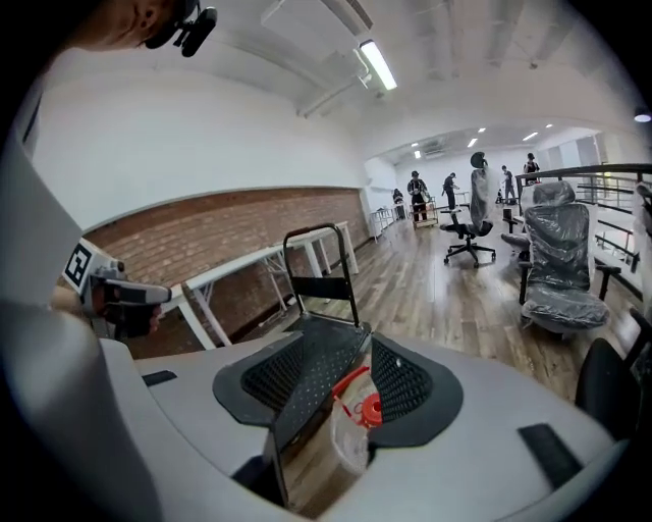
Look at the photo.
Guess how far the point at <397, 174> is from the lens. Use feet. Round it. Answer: That's 18 feet.
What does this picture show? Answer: It is a wide fisheye view of a large indoor room with a black-handled cart in front, office chairs on the right and several people in the background.
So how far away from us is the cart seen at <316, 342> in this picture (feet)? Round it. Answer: The cart seen at <316, 342> sits about 3 feet away.
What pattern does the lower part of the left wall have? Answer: A brown brick pattern
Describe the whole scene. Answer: A large room with a wood-look floor is seen through a fisheye lens, with a black folding handle and platform near the camera and part of a person at the left holding a device. White tables stand along a brick wall on the left, while office chairs wrapped in clear plastic stand on the right near a black railing. Several people are standing farther back under bright ceiling lights.
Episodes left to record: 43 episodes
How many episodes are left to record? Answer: 43 episodes
